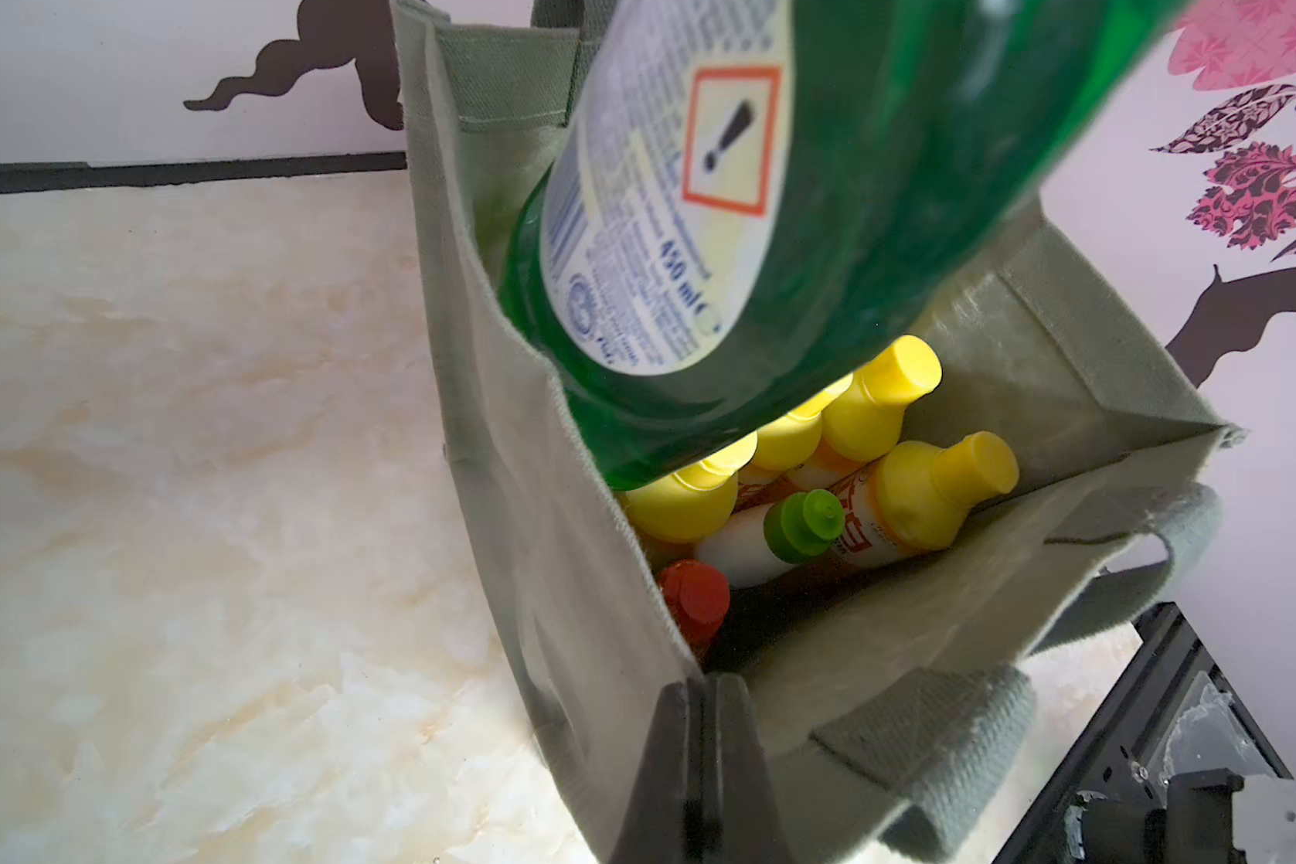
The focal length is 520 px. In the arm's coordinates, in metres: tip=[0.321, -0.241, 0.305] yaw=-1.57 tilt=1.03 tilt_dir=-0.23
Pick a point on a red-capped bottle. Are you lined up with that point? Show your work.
Red-capped bottle: pixel (697, 598)
Where the gripper would land if lowered straight down: (531, 731)
Gap right in the picture ≈ 0.036 m
Gap up in the picture ≈ 0.040 m
Picture right, in the arm's axes = (cos(yaw), sin(yaw)) = (cos(-1.57), sin(-1.57)) = (0.001, -1.000)
Picture up, in the arm's axes = (-sin(yaw), cos(yaw)) = (1.000, 0.001)
Move = gap right × picture right + gap up × picture up = 0.036 × (0.001, -1.000) + 0.040 × (1.000, 0.001) = (0.040, -0.036) m
New position = tip + move = (0.321, -0.241) + (0.040, -0.036) = (0.361, -0.277) m
Distance to move = √(0.040² + (-0.036)²) = 0.054 m
Lined up (within 0.02 m)? 0.054 ≥ 0.02, so no
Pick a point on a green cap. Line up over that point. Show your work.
Green cap: pixel (801, 525)
Where the gripper would land if lowered straight down: (531, 731)
Gap right in the picture ≈ 0.093 m
Gap up in the picture ≈ 0.078 m
Picture right, in the arm's axes = (cos(yaw), sin(yaw)) = (cos(-1.57), sin(-1.57)) = (0.001, -1.000)
Picture up, in the arm's axes = (-sin(yaw), cos(yaw)) = (1.000, 0.001)
Move = gap right × picture right + gap up × picture up = 0.093 × (0.001, -1.000) + 0.078 × (1.000, 0.001) = (0.078, -0.093) m
New position = tip + move = (0.321, -0.241) + (0.078, -0.093) = (0.399, -0.334) m
Distance to move = √(0.078² + (-0.093)²) = 0.121 m
Lined up before the move (within 0.02 m)? 0.121 ≥ 0.02, so no
